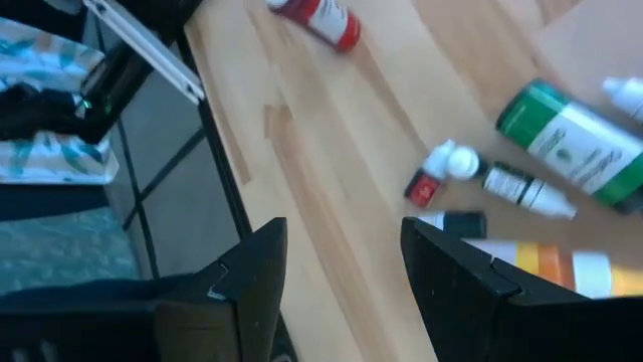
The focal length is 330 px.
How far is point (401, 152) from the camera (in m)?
0.244
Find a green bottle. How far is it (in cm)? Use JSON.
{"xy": [586, 149], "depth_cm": 15.4}
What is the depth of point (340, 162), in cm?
27.5
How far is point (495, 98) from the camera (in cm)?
20.9
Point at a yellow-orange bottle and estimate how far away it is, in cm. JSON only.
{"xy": [579, 269], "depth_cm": 15.9}
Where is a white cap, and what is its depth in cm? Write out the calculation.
Position in the image: (463, 164)
Edges: (463, 146), (463, 179)
Apparent size = 179 − 146 = 33 px
Physical size ≈ 1.9 cm
Depth = focal length × physical size ÷ apparent size = 330 × 1.9 ÷ 33 = 19.0 cm
